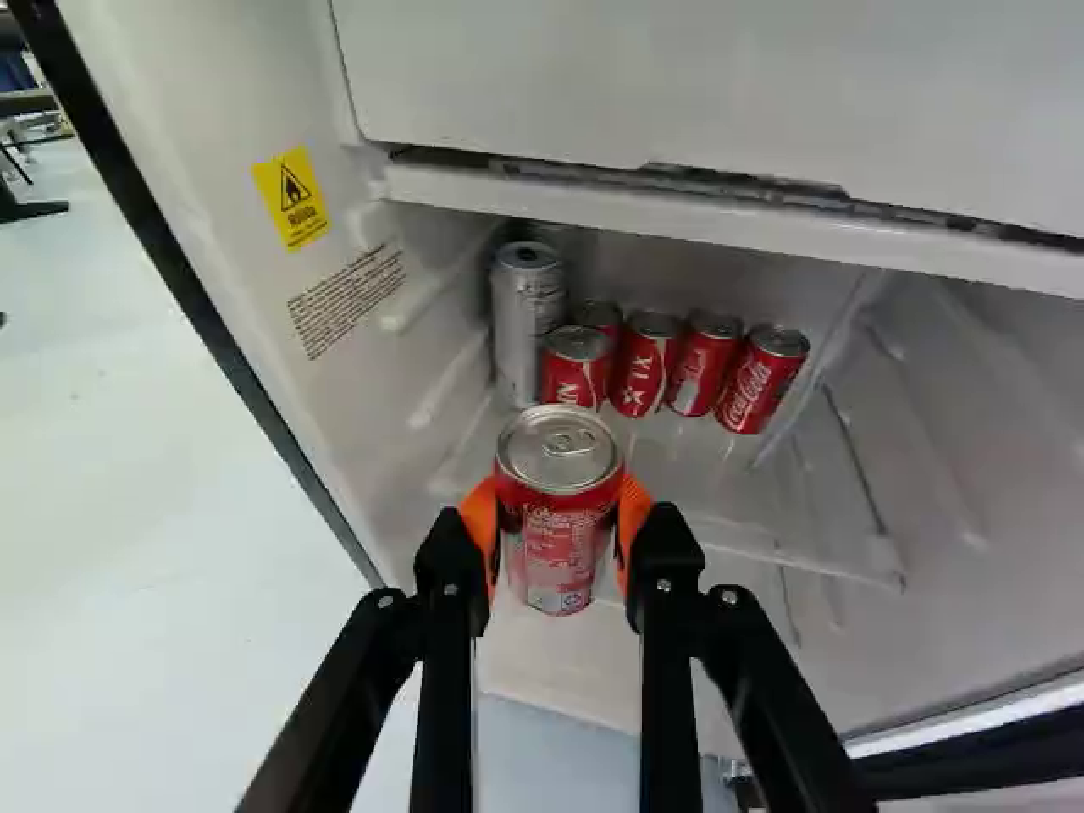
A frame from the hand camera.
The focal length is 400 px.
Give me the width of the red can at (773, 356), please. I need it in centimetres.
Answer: 4.8 cm
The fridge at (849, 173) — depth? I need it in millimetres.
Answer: 151 mm
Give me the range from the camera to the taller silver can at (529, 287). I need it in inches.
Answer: 13.1 in
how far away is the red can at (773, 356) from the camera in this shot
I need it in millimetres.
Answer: 353 mm
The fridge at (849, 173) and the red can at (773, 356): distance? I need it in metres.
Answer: 0.219 m
